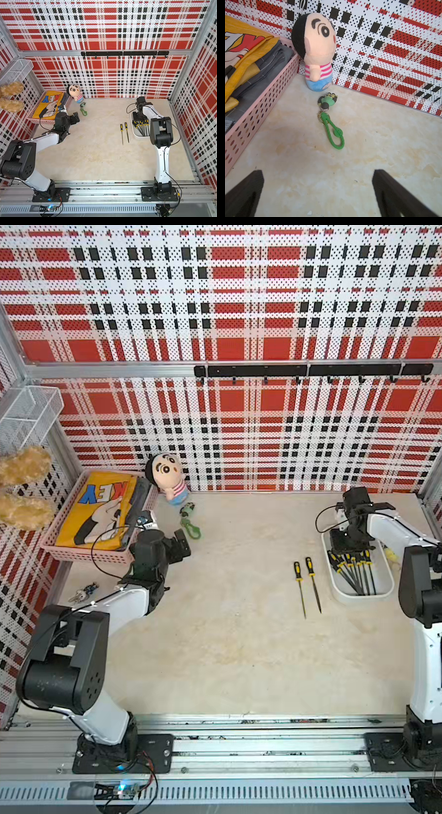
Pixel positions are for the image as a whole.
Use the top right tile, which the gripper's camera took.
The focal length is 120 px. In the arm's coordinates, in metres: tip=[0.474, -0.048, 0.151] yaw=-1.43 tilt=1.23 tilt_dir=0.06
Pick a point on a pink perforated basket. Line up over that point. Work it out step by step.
Pink perforated basket: at (247, 131)
Spot straight below the gripper: (297, 202)
Error right in the image ≈ -0.100 m
Error up in the image ≈ 0.085 m
Image right, in the arm's axes = (cos(yaw), sin(yaw)) = (cos(-1.43), sin(-1.43)) = (0.140, -0.990)
Image up, in the arm's axes = (-sin(yaw), cos(yaw)) = (0.990, 0.140)
Move = error right × image right + error up × image up = -0.100 × (0.140, -0.990) + 0.085 × (0.990, 0.140) = (0.070, 0.111) m
Target = tip + move = (0.474, -0.048) + (0.070, 0.111) = (0.544, 0.063) m
Distance to move = √(0.070² + 0.111²) = 0.131 m
Lined up to begin with (within 0.02 m)? 0.131 ≥ 0.02, so no
